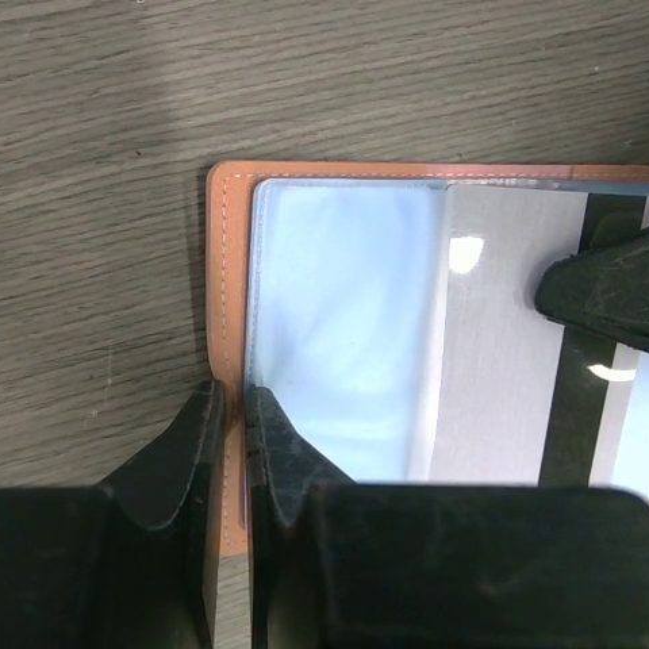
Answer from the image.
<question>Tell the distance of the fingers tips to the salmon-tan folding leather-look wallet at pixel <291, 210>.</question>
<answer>5.0cm</answer>
